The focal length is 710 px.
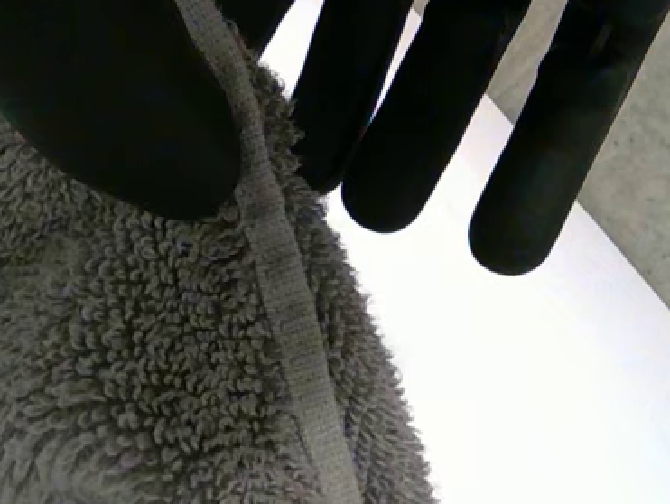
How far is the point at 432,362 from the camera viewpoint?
1.021 feet

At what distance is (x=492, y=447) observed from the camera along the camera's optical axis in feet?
0.985

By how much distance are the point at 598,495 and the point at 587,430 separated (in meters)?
0.042

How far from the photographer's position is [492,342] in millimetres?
359

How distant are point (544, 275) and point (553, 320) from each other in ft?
0.158

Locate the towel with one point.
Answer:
[83,364]

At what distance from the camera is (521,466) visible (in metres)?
0.305

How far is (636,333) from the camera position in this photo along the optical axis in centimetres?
51.6

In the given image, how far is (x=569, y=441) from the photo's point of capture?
34.6 centimetres

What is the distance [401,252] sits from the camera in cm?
35.7

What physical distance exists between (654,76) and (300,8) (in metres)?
0.310

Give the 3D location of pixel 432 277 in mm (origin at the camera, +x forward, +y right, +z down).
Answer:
(360, 48, 13)

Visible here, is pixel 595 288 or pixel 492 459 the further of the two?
pixel 595 288

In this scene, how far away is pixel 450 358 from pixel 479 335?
38 millimetres

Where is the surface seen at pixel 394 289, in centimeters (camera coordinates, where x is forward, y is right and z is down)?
(32.8, 2.7, 1.7)

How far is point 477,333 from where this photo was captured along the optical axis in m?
0.354
